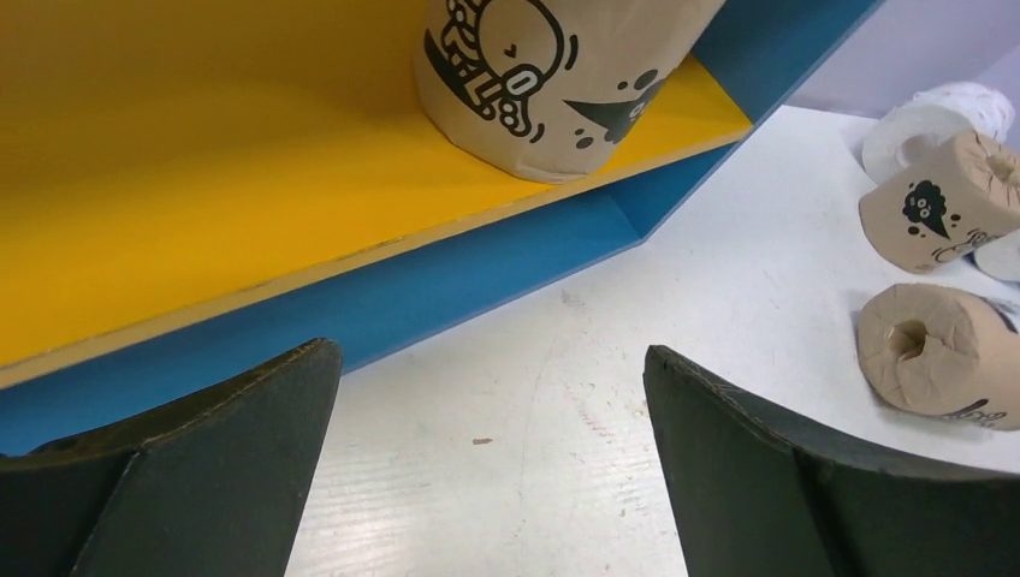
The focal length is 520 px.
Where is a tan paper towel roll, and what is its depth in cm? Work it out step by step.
Pixel: (943, 207)
Endpoints: (925, 158), (969, 252)
Span in pixels = sqrt((969 - 925)**2 + (252 - 158)**2) = 104 px
Real span ~ 10.3 cm
Depth = focal length * real span / span in pixels = 520 * 10.3 / 104 = 51.5 cm
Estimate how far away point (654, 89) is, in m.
0.21
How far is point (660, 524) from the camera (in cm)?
33.1
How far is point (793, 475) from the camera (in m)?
0.07
